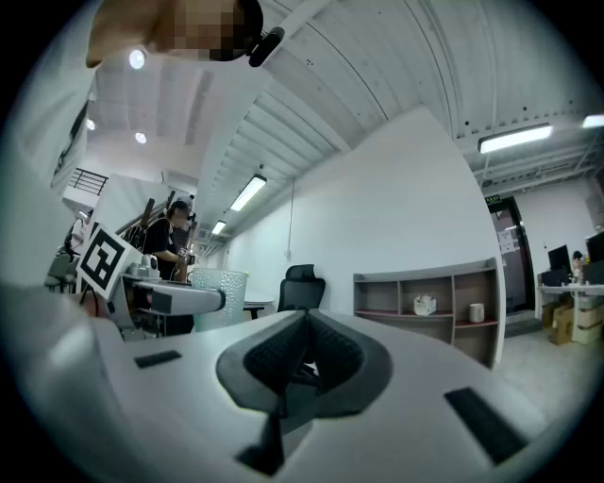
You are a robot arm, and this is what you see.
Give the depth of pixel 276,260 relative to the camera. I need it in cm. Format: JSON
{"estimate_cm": 201.3}
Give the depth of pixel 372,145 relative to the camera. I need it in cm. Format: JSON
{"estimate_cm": 123.6}
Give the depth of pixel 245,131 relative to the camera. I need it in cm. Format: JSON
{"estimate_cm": 143.6}
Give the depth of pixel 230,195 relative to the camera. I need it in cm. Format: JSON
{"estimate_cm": 272.9}
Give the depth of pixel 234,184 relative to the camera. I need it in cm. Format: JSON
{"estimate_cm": 238.9}
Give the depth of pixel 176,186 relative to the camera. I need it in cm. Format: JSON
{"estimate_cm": 266.5}
